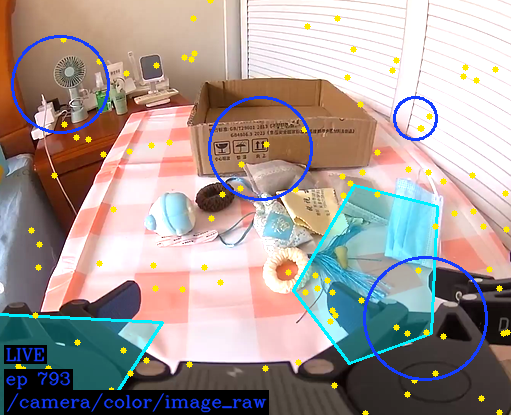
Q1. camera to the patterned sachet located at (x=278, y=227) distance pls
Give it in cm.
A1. The patterned sachet located at (x=278, y=227) lies at roughly 28.6 cm from the camera.

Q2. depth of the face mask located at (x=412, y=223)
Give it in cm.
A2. In camera coordinates, the face mask located at (x=412, y=223) has a depth of 27.0 cm.

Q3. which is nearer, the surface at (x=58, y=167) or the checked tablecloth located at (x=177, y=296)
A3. Weighing the surface at (x=58, y=167) against the checked tablecloth located at (x=177, y=296) for camera distance, the nearer is the checked tablecloth located at (x=177, y=296).

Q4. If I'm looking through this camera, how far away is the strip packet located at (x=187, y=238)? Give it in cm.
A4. Judging by eye, the strip packet located at (x=187, y=238) is 29.8 cm from the camera.

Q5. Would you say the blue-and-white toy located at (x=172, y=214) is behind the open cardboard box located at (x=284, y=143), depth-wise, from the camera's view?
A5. No

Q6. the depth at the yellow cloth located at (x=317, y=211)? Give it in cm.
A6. From the viewpoint of this photo, the yellow cloth located at (x=317, y=211) is 32.7 cm away.

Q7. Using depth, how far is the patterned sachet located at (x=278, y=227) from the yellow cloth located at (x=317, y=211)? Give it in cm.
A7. The segment joining the patterned sachet located at (x=278, y=227) and the yellow cloth located at (x=317, y=211) has a length of 6.5 cm.

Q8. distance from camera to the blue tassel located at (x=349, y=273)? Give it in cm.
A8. From the viewpoint of this photo, the blue tassel located at (x=349, y=273) is 26.0 cm away.

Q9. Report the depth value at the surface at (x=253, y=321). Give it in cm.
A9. The picture puts the surface at (x=253, y=321) at a depth of 22.5 cm.

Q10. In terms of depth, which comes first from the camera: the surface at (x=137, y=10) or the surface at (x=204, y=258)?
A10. Of the surface at (x=204, y=258) and the surface at (x=137, y=10), the one nearer the lens is the surface at (x=204, y=258).

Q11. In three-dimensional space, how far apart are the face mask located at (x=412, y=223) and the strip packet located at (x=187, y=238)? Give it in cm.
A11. The Euclidean distance from the face mask located at (x=412, y=223) to the strip packet located at (x=187, y=238) measures 24.1 cm.

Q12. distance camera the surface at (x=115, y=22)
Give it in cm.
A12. Looking through the camera, the surface at (x=115, y=22) is about 77.0 cm away.

